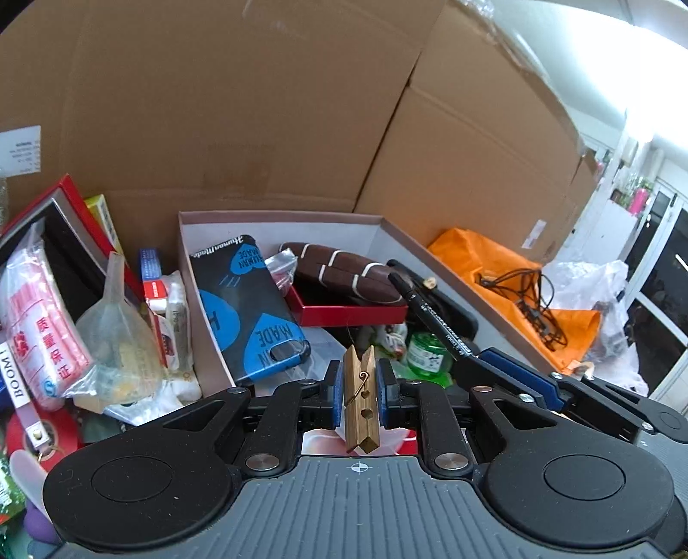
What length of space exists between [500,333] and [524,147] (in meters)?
0.408

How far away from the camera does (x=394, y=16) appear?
0.242m

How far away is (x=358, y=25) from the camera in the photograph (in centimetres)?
23.4

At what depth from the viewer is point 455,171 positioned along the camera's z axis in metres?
0.448

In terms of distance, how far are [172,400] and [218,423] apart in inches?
6.94

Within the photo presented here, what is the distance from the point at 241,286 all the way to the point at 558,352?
1.903 feet

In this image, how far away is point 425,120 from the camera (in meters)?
0.360

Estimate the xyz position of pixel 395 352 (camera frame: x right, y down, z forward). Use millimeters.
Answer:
(36, 56, 292)

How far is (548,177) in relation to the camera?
2.069 ft

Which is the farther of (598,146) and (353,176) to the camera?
(598,146)

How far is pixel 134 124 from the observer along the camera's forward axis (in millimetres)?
189

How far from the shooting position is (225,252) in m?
0.260

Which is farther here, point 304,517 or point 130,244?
point 130,244

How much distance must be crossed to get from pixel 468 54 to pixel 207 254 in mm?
398

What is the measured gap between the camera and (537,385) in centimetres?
14.4

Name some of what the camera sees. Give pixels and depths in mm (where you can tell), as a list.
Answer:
- open white box (189, 275): 205 mm
- wooden clothespin (360, 399)
- pen (429, 314)
- red tray (348, 312): 273 mm
- orange bag (462, 252): 487 mm
- red-edged box (64, 240)

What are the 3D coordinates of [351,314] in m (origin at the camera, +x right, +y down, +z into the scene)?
(-0.004, 0.019, 0.275)

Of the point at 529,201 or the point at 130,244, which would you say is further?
the point at 529,201
